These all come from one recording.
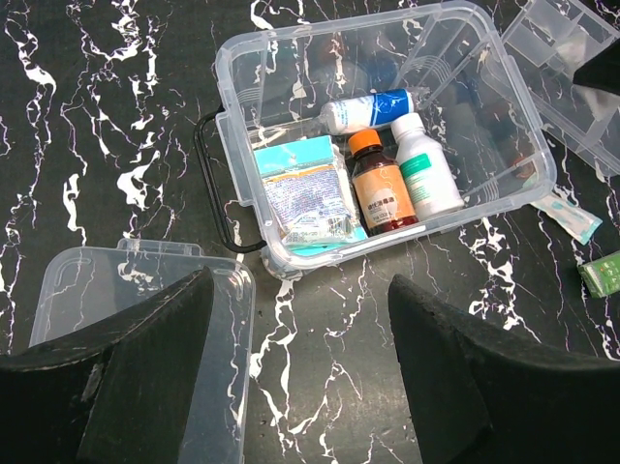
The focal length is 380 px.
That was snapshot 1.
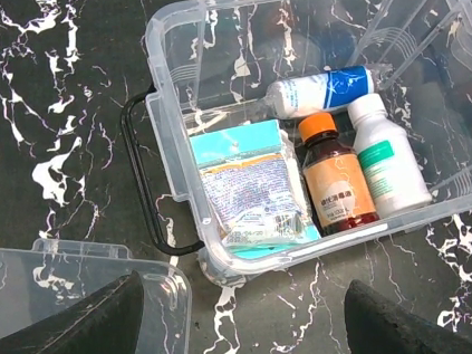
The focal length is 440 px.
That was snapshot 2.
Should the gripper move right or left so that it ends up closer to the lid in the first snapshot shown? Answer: Right
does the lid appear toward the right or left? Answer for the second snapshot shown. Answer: Right
